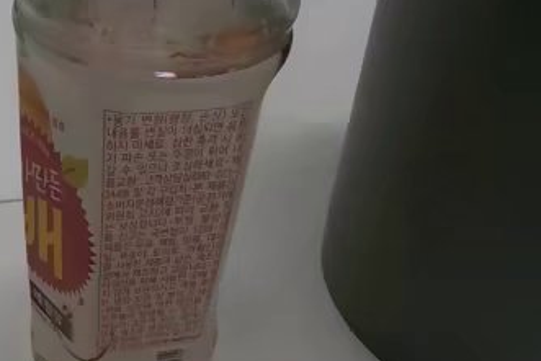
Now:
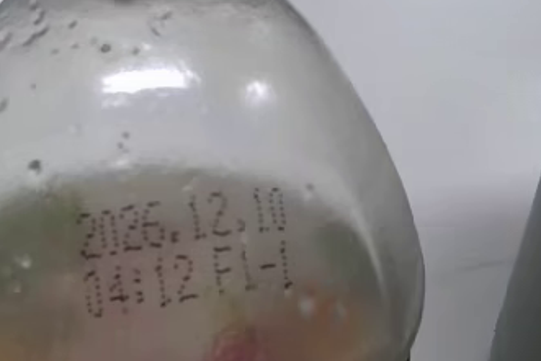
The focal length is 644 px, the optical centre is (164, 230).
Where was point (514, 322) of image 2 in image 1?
[338, 172]
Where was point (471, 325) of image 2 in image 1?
[315, 204]
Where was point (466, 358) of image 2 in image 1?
[309, 224]
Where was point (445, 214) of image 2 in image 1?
[304, 132]
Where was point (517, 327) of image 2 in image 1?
[339, 173]
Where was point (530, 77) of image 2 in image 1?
hidden
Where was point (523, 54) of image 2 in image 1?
hidden
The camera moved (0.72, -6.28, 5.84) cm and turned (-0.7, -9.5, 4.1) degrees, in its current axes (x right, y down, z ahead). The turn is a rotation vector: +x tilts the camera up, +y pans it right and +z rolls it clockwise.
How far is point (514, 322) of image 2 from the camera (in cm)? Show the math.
Match in image 1: (338, 172)
Lens distortion: small
Corrected for the turn = (338, 172) rotated by (0.7, 9.5, -4.1) degrees = (454, 143)
Parallax in y = 143 − 322 = -179 px
Pixels from centre = 143 − 230 = -87 px
Depth = (focal length × move down − pixels from centre × move ahead) ÷ parallax = (644 × (-6.28) − (-87) × 5.84) ÷ (-179) = (-4044.32 − (-508.08)) ÷ (-179) = -3536.24 ÷ (-179) = 19.8 cm
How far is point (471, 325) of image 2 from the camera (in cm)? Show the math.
Match in image 1: (315, 204)
Lens distortion: small
Corrected for the turn = (315, 204) rotated by (0.7, 9.5, -4.1) degrees = (431, 179)
Parallax in y = 179 − 325 = -146 px
Pixels from centre = 179 − 230 = -51 px
Depth = (focal length × move down − pixels from centre × move ahead) ÷ parallax = (644 × (-6.28) − (-51) × 5.84) ÷ (-146) = (-4044.32 − (-297.84)) ÷ (-146) = -3746.48 ÷ (-146) = 25.7 cm
